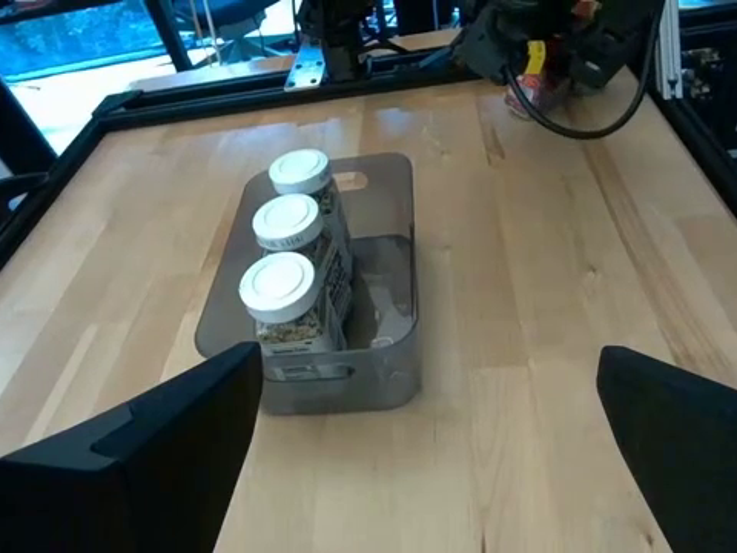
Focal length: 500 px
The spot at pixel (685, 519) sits 3 inches from the camera.
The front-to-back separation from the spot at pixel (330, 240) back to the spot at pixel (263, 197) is 3 inches.
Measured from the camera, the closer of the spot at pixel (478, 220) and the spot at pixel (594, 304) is the spot at pixel (594, 304).
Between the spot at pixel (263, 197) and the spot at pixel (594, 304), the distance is 11 inches.
